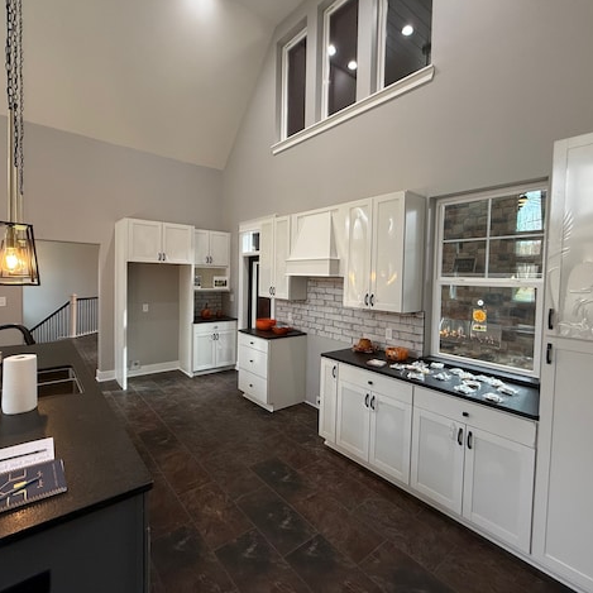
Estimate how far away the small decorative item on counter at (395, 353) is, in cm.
306.2
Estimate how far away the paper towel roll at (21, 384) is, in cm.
168.5
